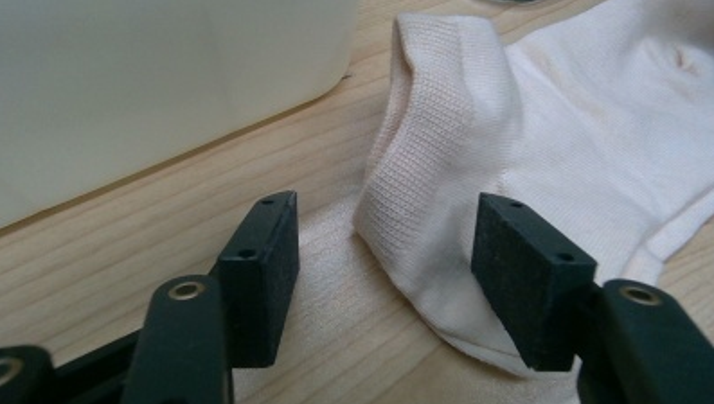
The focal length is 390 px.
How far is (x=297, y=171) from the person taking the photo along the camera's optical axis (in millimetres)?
125

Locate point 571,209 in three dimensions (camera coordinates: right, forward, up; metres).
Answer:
(0.057, 0.105, -0.002)

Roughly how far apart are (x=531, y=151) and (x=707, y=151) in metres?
0.07

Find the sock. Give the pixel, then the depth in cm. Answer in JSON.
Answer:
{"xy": [472, 193], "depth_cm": 10.0}

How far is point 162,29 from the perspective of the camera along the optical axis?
0.08m

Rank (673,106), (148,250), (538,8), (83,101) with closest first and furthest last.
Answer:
(83,101) → (148,250) → (673,106) → (538,8)

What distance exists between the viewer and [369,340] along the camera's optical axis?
0.10m

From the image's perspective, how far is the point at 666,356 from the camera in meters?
0.05

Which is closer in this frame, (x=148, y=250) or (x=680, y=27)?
(x=148, y=250)

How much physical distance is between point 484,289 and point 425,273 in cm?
1.3

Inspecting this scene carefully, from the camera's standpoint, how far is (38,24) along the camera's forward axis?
69 millimetres

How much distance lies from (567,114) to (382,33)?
0.267ft

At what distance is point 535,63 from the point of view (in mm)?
144

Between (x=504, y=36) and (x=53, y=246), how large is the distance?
0.603 feet

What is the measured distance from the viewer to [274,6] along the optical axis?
9.7 centimetres

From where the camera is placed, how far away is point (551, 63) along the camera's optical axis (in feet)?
0.47

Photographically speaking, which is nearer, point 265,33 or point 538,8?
point 265,33

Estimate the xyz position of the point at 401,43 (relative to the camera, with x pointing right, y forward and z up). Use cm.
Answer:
(1.1, 9.5, 3.8)
